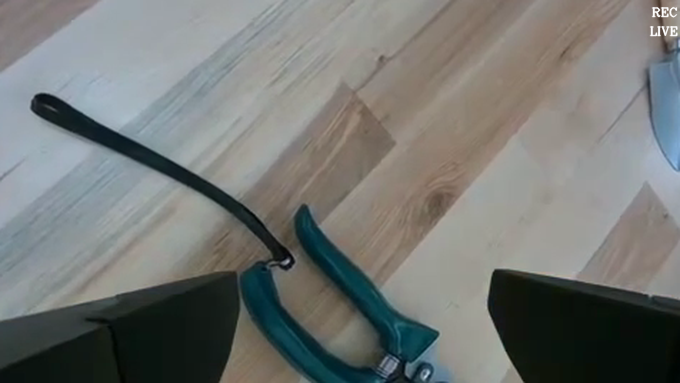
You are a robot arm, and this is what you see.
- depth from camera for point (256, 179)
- Roughly 8.1 in.
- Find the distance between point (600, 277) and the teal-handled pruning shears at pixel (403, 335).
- Roughly 5.4 in.
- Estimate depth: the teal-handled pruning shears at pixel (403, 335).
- Roughly 8.3 in.
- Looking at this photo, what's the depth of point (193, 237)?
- Roughly 7.6 in.
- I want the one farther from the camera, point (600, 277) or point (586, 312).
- Point (600, 277).
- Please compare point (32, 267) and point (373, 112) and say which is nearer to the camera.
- Point (32, 267).
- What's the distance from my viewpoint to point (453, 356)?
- Roughly 9.2 in.
